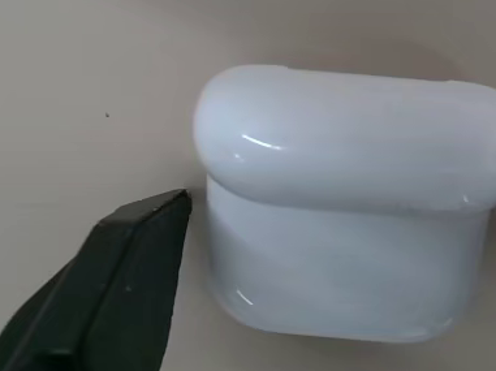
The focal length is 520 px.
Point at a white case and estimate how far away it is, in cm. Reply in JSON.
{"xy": [359, 214], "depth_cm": 8.5}
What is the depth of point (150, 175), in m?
0.098
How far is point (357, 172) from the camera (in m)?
0.077
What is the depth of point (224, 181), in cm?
8.2
